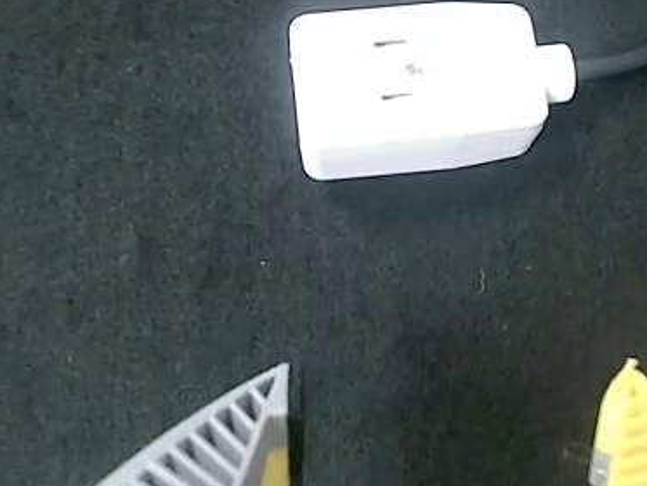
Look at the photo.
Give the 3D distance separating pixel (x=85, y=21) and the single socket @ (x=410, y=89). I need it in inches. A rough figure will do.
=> My estimate is 3 in.
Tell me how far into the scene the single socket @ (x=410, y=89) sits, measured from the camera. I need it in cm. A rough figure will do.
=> It's about 15 cm away.
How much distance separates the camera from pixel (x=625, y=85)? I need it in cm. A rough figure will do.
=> Approximately 17 cm.
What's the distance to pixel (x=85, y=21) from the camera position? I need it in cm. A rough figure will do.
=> Depth: 20 cm.
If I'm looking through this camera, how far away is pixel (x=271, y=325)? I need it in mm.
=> Roughly 167 mm.
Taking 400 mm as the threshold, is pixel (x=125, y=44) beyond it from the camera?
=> No.
